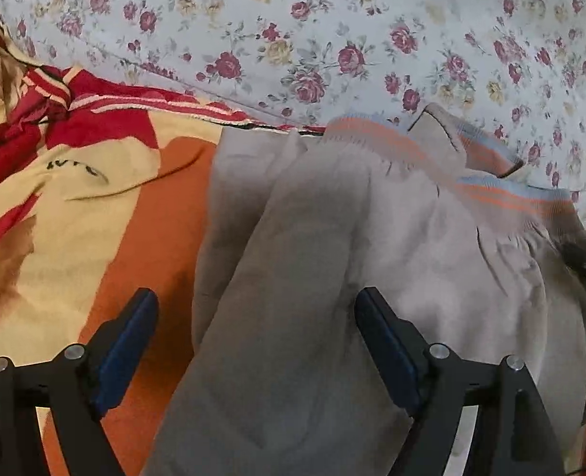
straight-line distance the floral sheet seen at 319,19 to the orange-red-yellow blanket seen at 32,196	27 centimetres
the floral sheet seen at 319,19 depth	20 centimetres
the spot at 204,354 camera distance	9 centimetres
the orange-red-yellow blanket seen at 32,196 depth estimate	15 centimetres
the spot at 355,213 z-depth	13 centimetres
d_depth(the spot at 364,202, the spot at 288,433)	5 centimetres
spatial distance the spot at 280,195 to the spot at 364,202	4 centimetres
